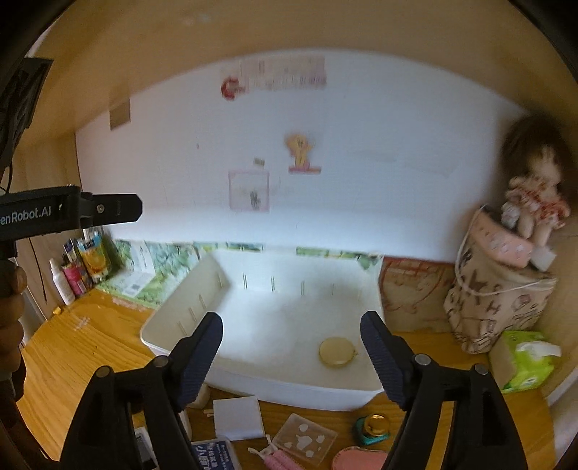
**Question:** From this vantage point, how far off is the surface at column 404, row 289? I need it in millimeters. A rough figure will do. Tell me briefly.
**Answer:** Approximately 402 millimeters.

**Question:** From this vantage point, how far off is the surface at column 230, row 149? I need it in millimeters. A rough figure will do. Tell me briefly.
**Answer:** Approximately 329 millimeters.

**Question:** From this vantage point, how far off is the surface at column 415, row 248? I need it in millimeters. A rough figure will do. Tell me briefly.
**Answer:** Approximately 357 millimeters.

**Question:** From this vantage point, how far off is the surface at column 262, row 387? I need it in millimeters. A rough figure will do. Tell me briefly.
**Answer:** Approximately 212 millimeters.

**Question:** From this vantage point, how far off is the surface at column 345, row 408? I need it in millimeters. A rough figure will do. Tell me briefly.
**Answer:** Approximately 221 millimeters.

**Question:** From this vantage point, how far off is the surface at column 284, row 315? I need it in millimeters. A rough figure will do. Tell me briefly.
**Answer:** Approximately 394 millimeters.

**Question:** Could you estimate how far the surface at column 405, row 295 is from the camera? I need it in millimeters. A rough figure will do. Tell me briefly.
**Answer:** Somewhere near 406 millimeters.

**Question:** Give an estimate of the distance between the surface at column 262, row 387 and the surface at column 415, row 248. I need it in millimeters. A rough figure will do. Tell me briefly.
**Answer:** About 330 millimeters.

